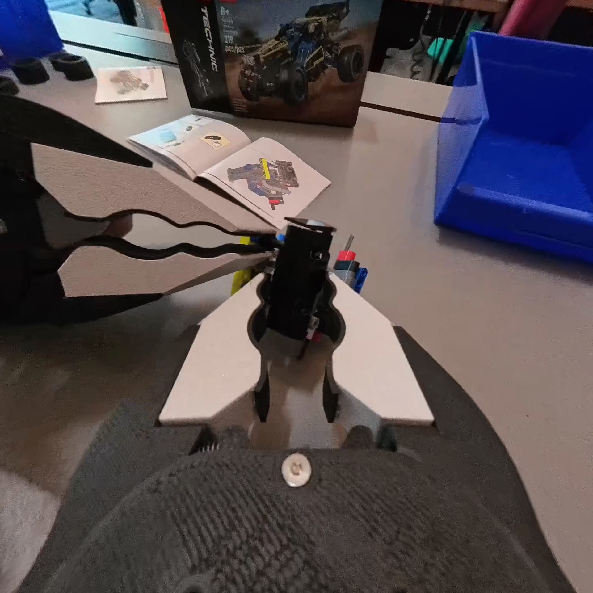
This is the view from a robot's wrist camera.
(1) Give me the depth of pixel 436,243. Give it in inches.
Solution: ~10.3in
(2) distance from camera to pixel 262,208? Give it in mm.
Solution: ~268mm
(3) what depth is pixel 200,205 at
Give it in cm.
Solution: ~11.8cm
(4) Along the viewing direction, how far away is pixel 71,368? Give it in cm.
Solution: ~17.5cm
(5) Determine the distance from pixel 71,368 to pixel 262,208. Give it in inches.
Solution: ~8.3in
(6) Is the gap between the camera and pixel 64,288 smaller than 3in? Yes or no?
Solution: no
